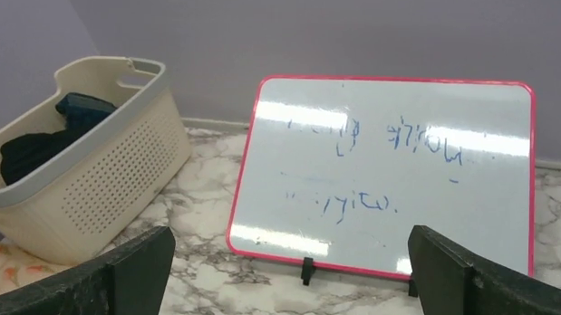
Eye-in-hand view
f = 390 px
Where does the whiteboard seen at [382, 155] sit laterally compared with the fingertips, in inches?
4.8 in to the right
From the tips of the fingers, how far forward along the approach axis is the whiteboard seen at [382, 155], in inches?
12.5 in
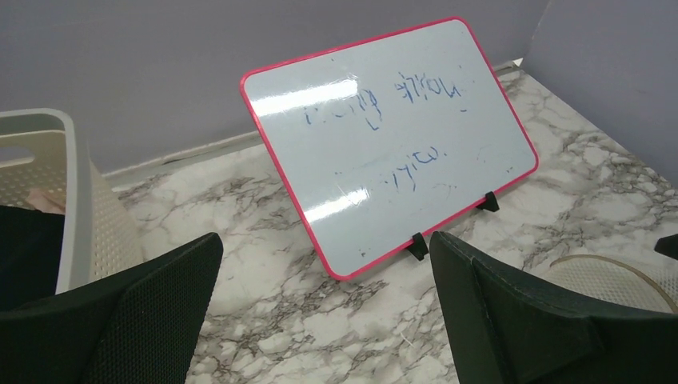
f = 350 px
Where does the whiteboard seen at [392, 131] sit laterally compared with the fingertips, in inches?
3.3 in to the right
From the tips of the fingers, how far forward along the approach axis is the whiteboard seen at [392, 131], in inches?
12.3 in
